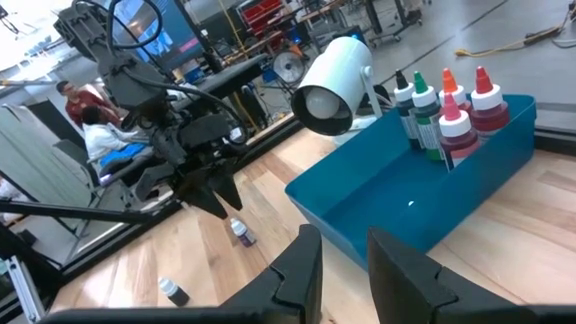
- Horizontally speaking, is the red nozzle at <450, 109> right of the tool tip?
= Yes
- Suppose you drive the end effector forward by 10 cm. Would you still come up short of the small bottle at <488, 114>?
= Yes
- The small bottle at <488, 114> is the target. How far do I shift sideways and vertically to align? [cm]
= 16.8 right, 0.5 up
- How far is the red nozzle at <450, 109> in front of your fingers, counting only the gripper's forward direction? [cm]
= 21.9
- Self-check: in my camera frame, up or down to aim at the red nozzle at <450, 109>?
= up
